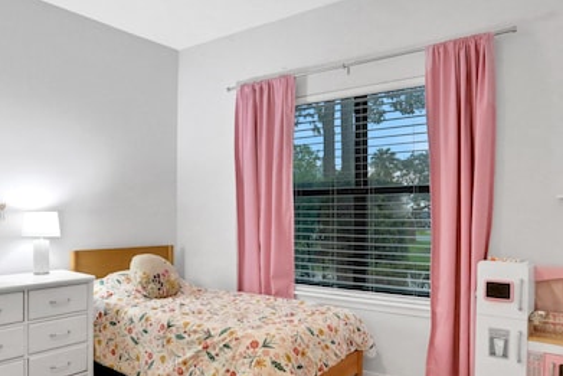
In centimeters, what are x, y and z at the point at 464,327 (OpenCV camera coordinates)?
(113, 87, 295)

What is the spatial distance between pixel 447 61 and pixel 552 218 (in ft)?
3.81

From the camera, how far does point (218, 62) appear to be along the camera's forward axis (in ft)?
14.7

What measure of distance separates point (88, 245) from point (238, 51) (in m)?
2.13

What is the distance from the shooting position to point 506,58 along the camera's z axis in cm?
300

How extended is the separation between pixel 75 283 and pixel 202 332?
1061mm

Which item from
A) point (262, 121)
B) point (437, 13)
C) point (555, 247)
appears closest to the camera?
point (555, 247)

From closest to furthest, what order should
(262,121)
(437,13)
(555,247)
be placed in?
(555,247), (437,13), (262,121)

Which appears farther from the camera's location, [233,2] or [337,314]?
[233,2]

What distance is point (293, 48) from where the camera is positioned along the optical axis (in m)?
3.99

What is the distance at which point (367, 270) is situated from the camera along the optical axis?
363 centimetres

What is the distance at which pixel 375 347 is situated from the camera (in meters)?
3.41

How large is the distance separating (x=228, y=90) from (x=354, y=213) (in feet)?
5.31

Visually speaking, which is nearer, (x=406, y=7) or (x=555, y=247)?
(x=555, y=247)

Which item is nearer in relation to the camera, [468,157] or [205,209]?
[468,157]

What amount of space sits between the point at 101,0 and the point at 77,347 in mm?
2565

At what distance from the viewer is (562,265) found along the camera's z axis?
2.76 m

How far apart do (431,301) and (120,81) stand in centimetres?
316

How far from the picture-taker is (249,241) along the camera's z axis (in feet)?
13.2

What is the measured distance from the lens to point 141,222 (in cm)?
439

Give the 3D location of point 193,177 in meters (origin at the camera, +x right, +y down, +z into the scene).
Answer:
(-0.84, -0.09, 4.61)

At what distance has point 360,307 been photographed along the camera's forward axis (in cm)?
354

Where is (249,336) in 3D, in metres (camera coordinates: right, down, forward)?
(-0.17, 0.82, 2.60)
